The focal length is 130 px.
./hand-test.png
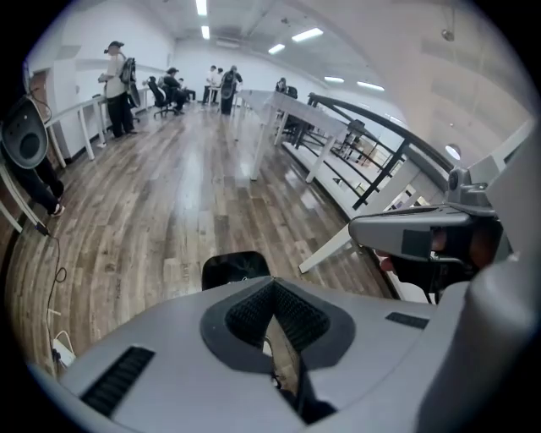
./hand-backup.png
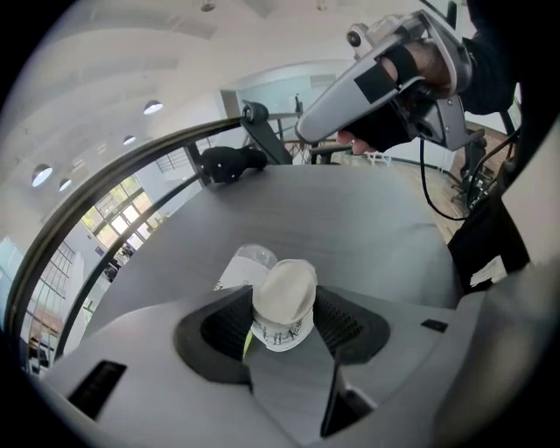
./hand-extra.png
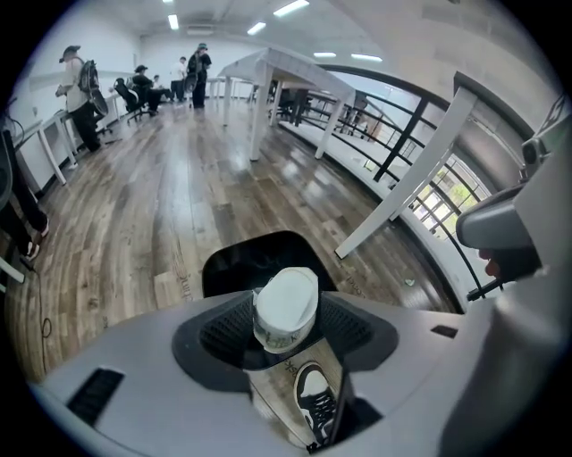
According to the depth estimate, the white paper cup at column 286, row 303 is 84 millimetres from the camera.
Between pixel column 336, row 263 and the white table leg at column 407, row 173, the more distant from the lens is pixel column 336, row 263.
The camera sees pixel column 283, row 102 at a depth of 1965 millimetres.
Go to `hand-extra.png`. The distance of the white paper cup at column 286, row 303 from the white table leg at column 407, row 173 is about 431 millimetres.
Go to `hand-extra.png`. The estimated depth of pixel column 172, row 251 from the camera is 436 millimetres.
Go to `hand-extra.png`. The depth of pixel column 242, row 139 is 1197 millimetres.
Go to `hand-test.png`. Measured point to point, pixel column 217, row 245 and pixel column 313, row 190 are 1156 millimetres apart.
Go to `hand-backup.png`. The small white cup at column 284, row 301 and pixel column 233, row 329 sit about 38 millimetres from each other.
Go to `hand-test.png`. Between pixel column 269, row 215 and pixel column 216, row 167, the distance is 728 millimetres.
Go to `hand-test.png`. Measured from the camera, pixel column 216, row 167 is 1169 millimetres away.
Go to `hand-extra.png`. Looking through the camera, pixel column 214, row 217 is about 581 millimetres away.
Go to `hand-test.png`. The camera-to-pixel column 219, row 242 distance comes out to 708 millimetres.
